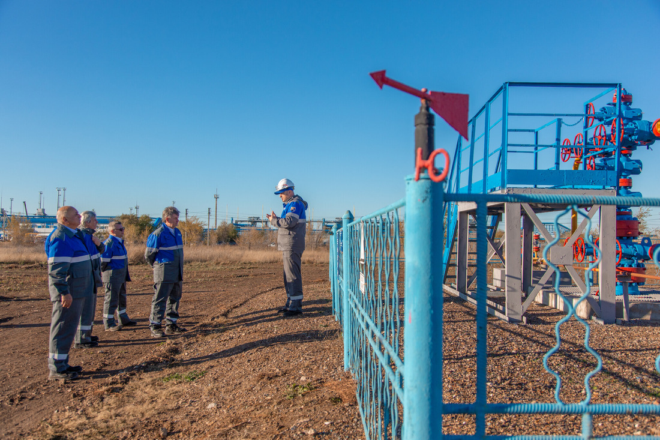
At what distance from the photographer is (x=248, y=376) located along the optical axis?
4070mm

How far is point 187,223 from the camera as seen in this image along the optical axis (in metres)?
31.4

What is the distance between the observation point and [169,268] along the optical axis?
5.68 meters

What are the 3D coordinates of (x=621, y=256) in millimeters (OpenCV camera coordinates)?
(4692, 588, 6500)

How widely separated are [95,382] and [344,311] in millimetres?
2669

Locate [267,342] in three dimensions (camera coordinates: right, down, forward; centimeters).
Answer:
(-79, 156, 514)

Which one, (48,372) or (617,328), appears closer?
(48,372)

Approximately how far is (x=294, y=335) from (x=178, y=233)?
227 centimetres

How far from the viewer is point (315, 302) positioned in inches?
300

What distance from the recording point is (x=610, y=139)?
21.4 ft

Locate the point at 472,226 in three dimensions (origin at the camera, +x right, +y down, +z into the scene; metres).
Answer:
(3.65, 0.15, 10.34)

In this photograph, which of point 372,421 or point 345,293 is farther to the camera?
point 345,293

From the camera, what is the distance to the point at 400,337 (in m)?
4.74

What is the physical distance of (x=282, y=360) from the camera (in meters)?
4.41

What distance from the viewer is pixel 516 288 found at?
573cm

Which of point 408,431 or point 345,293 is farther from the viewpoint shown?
point 345,293

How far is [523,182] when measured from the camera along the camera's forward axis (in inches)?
245

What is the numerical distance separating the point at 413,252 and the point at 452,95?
0.59 metres

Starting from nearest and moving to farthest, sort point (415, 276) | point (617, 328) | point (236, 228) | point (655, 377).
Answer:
point (415, 276) < point (655, 377) < point (617, 328) < point (236, 228)

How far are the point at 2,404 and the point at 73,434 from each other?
113 centimetres

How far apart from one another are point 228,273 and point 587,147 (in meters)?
11.8

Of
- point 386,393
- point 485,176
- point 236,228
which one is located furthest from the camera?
point 236,228

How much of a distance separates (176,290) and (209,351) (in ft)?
4.43
